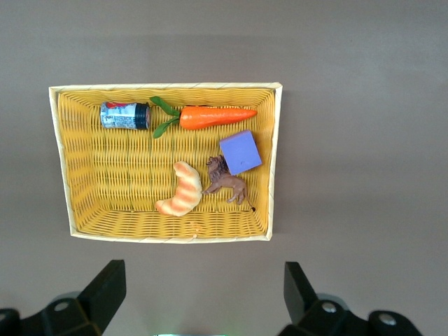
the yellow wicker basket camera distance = 54.2 cm
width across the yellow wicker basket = 37.9 cm
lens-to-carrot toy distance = 48.7 cm
